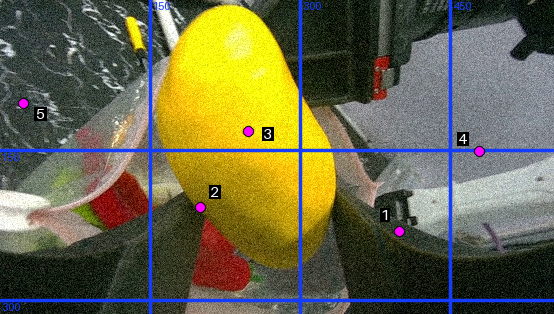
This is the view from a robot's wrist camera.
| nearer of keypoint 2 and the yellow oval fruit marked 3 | yellow oval fruit marked 3 |
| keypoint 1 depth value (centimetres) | 9 |
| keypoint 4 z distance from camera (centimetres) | 61 |
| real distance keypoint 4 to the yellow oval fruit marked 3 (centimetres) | 69 |
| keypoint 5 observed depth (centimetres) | 39 |
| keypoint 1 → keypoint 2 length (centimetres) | 7 |
